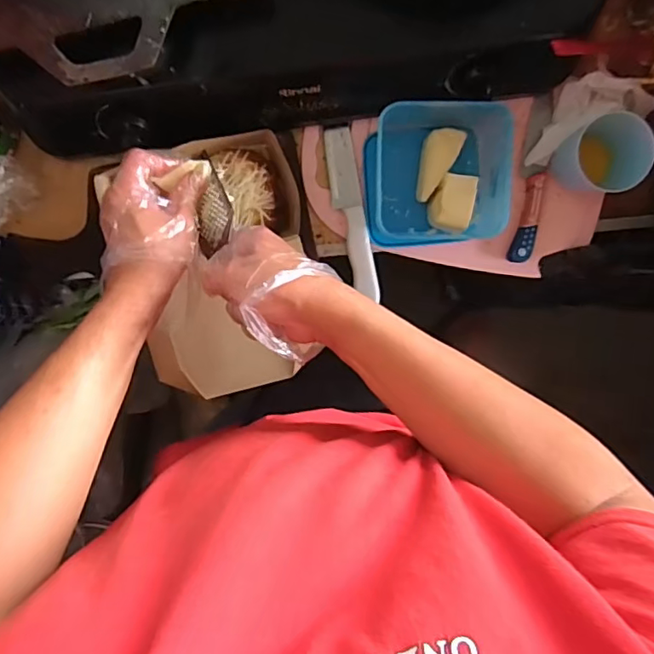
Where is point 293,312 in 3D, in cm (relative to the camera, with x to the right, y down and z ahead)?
(-2.4, -1.0, 39.6)

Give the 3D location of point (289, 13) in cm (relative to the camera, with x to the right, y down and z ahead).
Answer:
(-3.7, -31.0, 55.0)

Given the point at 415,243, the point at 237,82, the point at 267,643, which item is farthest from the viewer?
the point at 415,243

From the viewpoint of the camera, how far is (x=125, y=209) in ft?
1.449

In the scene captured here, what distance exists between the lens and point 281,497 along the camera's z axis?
12.76 inches

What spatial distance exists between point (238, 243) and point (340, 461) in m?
0.178

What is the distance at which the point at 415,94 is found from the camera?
0.574 meters

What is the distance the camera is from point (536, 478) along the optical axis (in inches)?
13.35

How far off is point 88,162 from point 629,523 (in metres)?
0.594

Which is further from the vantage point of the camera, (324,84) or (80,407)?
(324,84)

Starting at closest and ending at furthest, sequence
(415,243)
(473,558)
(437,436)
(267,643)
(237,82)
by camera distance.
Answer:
(267,643)
(473,558)
(437,436)
(237,82)
(415,243)

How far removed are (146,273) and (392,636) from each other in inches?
12.33

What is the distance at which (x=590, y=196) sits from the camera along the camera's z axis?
629mm

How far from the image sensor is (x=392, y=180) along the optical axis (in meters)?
0.611

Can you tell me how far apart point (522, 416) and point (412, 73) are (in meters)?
0.380

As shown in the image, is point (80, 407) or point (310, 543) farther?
point (80, 407)

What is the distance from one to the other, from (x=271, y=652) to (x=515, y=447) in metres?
0.190

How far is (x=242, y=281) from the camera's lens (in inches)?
15.58

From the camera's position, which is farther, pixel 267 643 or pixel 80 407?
pixel 80 407

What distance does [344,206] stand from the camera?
0.625 metres

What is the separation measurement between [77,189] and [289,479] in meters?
0.449

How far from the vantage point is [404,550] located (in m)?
0.289

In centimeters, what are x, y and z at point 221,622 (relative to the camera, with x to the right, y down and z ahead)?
(-4.7, 13.1, 24.6)
